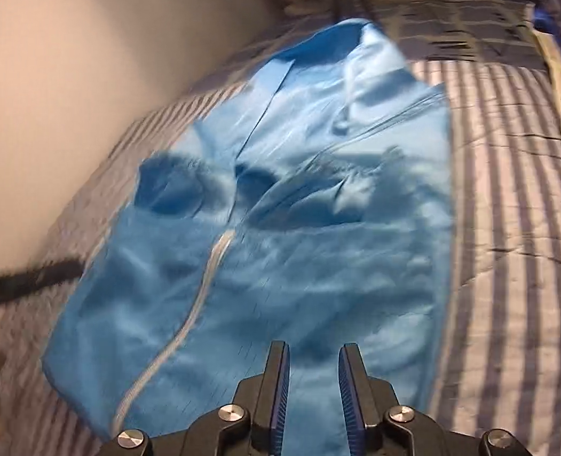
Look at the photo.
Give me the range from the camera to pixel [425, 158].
9.5 inches
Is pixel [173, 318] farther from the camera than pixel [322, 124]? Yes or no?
no
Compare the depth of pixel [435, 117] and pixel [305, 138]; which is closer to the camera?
pixel [435, 117]
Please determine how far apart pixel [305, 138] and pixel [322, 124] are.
1.0 inches
